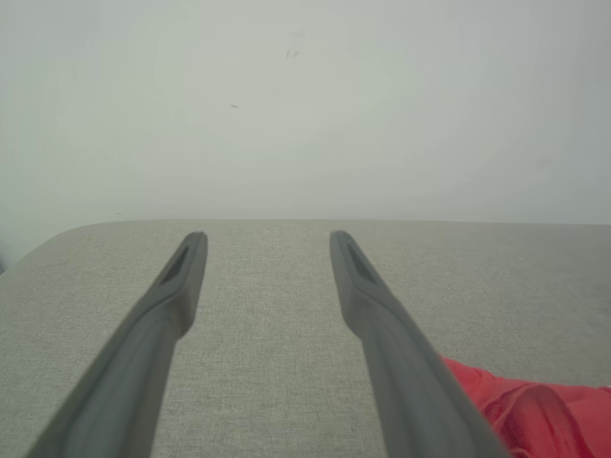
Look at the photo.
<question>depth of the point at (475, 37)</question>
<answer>Roughly 56.0 cm</answer>
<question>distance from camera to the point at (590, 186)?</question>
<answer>Roughly 71.3 cm</answer>
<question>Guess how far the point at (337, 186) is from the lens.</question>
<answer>Roughly 66.3 cm</answer>
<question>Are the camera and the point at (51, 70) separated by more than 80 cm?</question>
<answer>No</answer>
